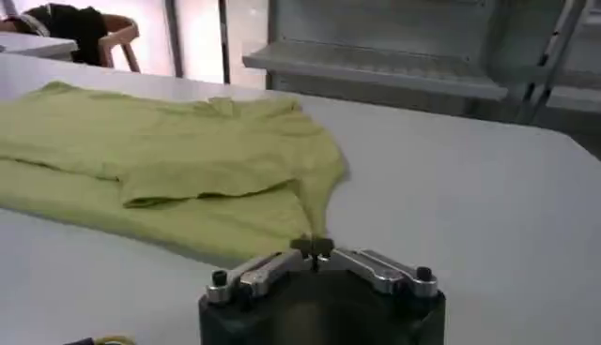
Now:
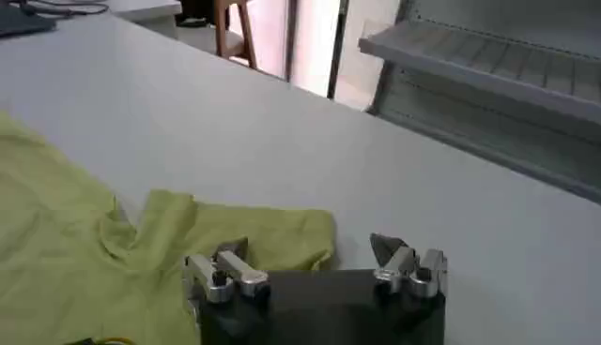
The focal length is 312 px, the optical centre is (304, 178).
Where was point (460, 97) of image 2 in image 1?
[331, 93]
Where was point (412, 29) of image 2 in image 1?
[283, 46]
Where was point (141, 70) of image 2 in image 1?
[77, 84]
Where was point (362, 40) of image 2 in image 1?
[244, 57]
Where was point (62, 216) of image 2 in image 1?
[79, 151]
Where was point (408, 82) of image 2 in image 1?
[290, 90]
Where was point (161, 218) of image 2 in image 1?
[147, 143]
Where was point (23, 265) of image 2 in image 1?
[72, 169]
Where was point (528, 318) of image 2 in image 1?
[354, 144]
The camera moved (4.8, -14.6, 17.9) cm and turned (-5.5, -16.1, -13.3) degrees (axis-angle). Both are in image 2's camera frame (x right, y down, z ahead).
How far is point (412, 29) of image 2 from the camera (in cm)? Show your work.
Same point in image 1: (283, 46)
Lens distortion: small
Corrected for the turn = (283, 46) rotated by (5.5, 16.1, 13.3) degrees = (410, 13)
Shift in y = 13 - 29 = -16 px
Pixels from centre = 13 - 178 = -165 px
Depth = (focal length × move down - pixels from centre × move ahead) / shift = (312 × (-14.6) - (-165) × 17.9) / (-16) = (-4555.2 - (-2953.5)) / (-16) = -1601.7 / (-16) = 100.1 cm
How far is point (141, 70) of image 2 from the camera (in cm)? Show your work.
Same point in image 1: (77, 84)
Lens distortion: small
Corrected for the turn = (77, 84) rotated by (5.5, 16.1, 13.3) degrees = (211, 30)
Shift in x = 211 - 141 = 70 px
Pixels from centre = 211 - 304 = -93 px
Depth = (focal length × move right - pixels from centre × move ahead) / shift = (312 × 4.8 - (-93) × 17.9) / 70 = (1497.6 - (-1664.7)) / 70 = 3162.3 / 70 = 45.2 cm
